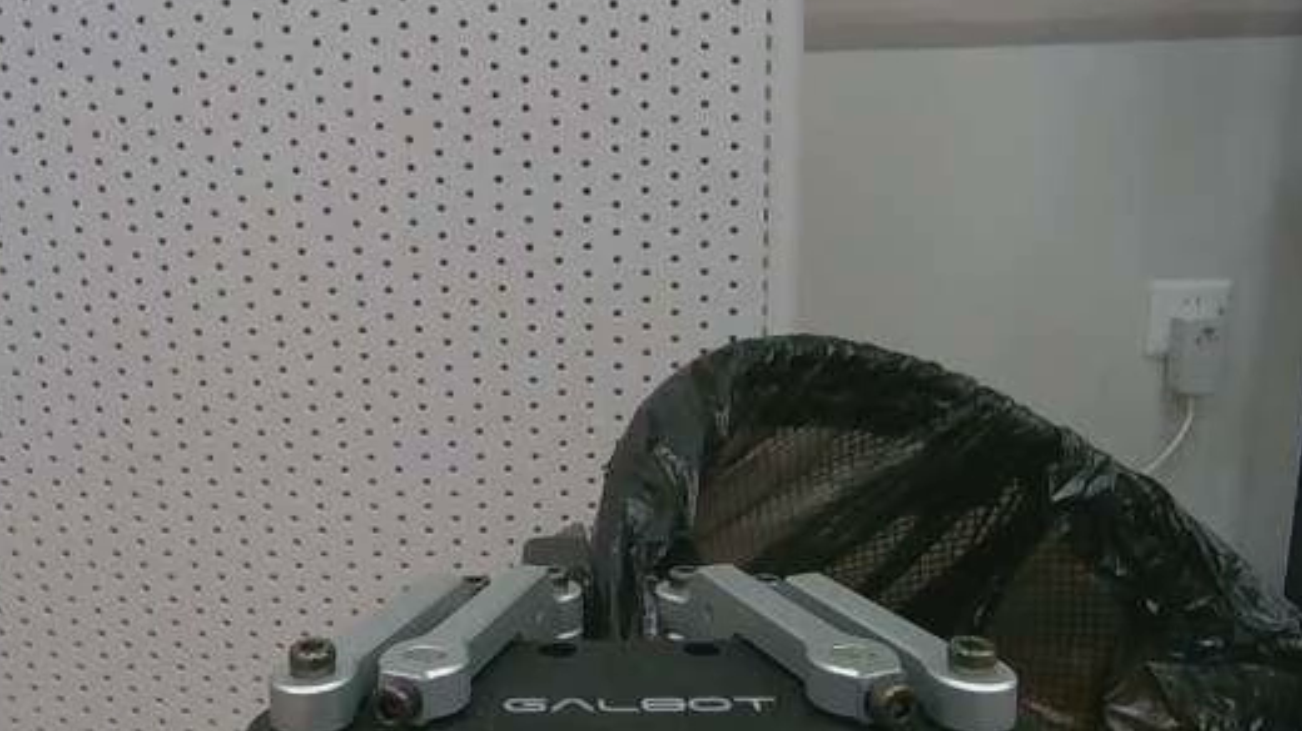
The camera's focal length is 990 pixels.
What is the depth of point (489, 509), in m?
0.613
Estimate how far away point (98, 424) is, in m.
0.618
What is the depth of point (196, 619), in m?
0.641
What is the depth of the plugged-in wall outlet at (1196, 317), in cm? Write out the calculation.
True size ≈ 7.9 cm
Edge pixels: (1150, 317), (1225, 317)
Size in pixels = 1225 - 1150 = 75 px
Depth = focal length × true size / size in pixels = 990 × 7.9 / 75 = 104.3 cm
